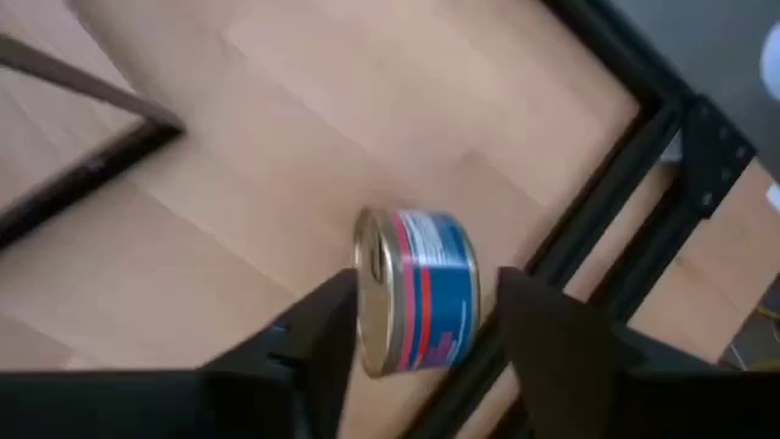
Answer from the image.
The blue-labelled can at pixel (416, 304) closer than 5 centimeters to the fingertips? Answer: No.
